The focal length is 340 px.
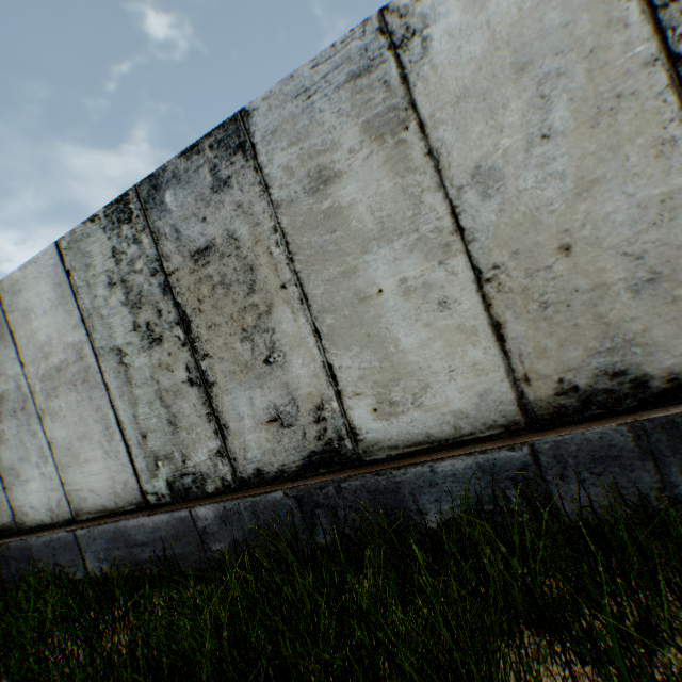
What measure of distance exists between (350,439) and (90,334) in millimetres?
2948

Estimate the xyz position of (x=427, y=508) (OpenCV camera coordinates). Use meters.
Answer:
(0.63, 1.22, 2.48)

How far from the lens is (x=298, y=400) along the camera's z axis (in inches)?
110

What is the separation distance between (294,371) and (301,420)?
41 cm

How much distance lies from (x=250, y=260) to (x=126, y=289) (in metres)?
1.44

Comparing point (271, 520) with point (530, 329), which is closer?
point (530, 329)

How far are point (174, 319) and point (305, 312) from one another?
52.7 inches

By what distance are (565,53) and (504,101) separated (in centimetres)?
37

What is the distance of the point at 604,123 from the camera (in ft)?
6.32

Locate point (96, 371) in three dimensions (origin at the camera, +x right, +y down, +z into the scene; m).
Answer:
(-2.57, 0.32, 3.58)

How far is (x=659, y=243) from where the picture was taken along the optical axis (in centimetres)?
190

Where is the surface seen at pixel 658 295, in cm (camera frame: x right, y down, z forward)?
(179, -26, 193)

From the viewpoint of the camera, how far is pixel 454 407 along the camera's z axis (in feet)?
7.79

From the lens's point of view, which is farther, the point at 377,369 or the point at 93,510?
the point at 93,510

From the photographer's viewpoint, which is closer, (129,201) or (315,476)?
(315,476)

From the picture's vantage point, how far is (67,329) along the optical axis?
12.0 feet

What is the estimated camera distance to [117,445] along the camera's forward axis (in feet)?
11.8

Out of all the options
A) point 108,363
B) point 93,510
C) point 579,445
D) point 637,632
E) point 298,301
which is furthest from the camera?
point 93,510

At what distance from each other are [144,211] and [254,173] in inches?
47.3

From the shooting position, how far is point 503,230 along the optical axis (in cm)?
216

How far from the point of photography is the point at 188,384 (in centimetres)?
317

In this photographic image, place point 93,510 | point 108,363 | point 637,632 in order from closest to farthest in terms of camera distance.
1. point 637,632
2. point 108,363
3. point 93,510

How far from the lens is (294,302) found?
2707 millimetres
